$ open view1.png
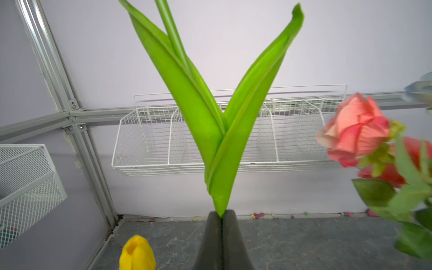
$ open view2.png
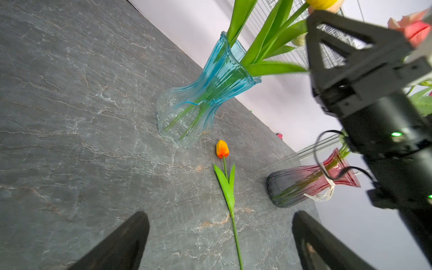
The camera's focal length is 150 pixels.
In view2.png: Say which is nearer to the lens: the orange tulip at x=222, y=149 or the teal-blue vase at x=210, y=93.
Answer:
the teal-blue vase
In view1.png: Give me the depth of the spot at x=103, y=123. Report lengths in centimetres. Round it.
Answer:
~48 centimeters
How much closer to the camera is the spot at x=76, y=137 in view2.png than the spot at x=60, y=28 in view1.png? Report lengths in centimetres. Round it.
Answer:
19 centimeters
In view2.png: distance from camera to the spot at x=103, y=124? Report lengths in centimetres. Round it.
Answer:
~23 centimeters
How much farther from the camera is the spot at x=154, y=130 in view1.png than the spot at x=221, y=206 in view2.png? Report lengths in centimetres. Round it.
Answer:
16 centimeters
